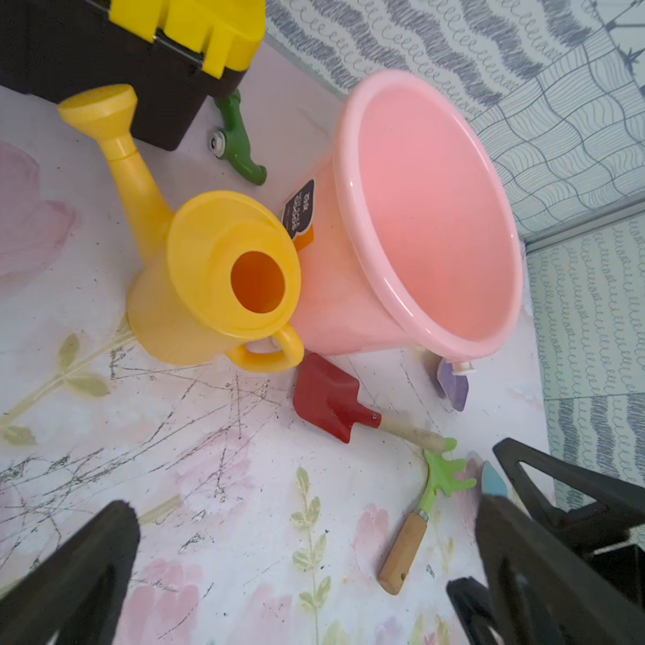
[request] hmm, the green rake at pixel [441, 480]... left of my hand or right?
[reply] Right
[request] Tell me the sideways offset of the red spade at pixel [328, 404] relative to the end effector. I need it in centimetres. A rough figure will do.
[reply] 2 cm right
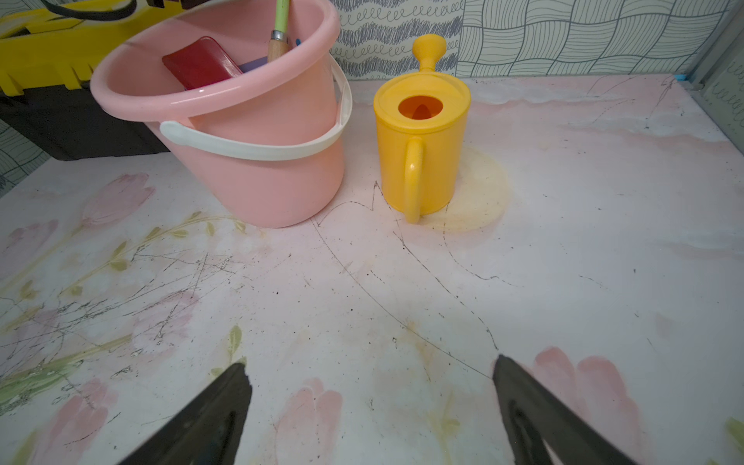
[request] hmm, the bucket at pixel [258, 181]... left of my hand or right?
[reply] Left
